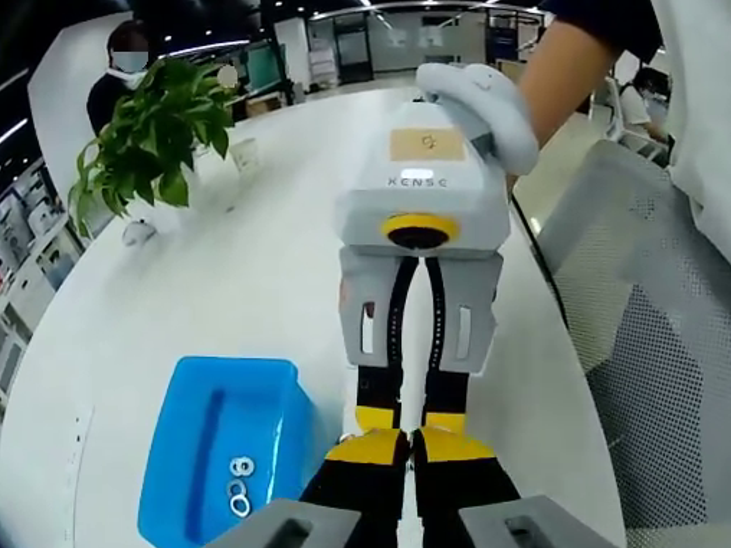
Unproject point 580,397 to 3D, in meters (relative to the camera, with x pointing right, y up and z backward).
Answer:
(0.173, -0.101, -0.187)

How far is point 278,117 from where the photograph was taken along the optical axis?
1.265 m

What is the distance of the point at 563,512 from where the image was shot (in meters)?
0.040

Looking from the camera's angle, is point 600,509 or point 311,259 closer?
point 600,509

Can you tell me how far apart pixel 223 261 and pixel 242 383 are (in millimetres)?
242

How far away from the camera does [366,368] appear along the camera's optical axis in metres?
0.153

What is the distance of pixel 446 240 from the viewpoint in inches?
4.43

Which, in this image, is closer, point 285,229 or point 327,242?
point 327,242

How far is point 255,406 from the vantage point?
239mm

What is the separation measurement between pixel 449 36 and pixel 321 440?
687.2 centimetres

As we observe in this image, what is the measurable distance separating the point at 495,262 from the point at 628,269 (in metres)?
0.208

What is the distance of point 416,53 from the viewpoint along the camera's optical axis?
5.062m

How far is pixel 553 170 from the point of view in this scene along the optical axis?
2.166 m

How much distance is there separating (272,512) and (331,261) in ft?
1.080

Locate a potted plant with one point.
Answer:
(159, 134)

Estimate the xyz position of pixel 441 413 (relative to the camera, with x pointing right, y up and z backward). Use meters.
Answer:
(0.037, -0.071, -0.139)

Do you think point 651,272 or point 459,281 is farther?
point 651,272

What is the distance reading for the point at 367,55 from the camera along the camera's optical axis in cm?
521.1
